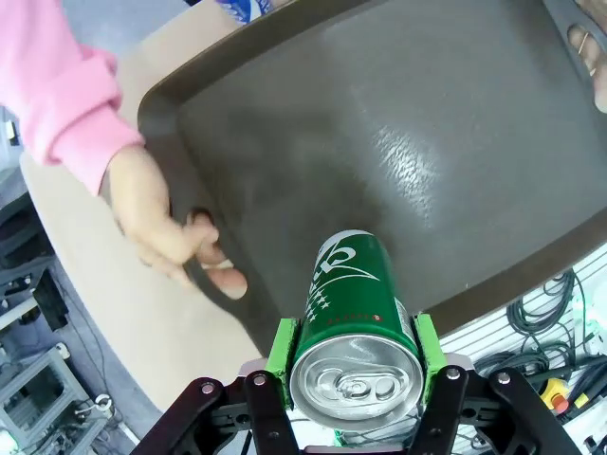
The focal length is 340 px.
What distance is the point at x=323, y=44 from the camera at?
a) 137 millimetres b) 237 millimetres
b

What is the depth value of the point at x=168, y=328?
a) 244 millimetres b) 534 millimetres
b

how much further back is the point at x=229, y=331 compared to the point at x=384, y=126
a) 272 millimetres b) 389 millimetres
a

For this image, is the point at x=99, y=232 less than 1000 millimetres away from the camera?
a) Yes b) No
a

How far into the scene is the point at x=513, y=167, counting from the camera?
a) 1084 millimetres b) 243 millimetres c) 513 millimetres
b

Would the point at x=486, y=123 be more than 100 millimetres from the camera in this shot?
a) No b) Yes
b

